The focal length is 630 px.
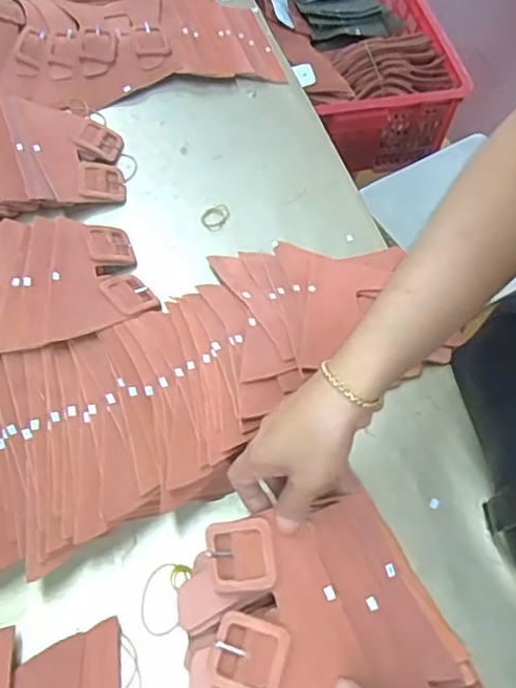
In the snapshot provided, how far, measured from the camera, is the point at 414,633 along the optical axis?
0.472 metres

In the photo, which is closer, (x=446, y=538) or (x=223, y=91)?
(x=446, y=538)

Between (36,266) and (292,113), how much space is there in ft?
1.215

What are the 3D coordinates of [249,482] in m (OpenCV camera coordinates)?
(-0.007, 0.097, 0.469)

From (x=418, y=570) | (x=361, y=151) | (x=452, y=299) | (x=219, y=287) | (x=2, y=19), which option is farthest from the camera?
(x=361, y=151)

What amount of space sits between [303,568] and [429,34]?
99.2 centimetres

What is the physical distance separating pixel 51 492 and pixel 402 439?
29.3 cm

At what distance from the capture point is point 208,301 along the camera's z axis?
59.5 centimetres

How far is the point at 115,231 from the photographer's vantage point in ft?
2.075

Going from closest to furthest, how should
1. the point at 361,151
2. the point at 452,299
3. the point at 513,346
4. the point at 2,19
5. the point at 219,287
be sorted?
the point at 452,299 < the point at 513,346 < the point at 219,287 < the point at 2,19 < the point at 361,151

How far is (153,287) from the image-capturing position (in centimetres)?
61.3

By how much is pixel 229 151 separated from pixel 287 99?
123 mm

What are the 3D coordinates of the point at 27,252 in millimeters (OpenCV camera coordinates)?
(-218, -88, 587)

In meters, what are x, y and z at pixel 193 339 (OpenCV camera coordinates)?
(-0.058, -0.006, 0.565)

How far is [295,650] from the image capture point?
0.449 meters

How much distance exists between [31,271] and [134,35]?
362mm

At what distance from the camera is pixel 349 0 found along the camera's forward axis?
1118 millimetres

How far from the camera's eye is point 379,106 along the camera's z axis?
1.008 meters

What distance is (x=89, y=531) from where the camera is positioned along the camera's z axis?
0.475 meters

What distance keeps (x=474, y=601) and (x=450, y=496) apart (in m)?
0.078

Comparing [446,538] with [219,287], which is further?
[219,287]

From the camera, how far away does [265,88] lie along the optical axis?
75.8 centimetres
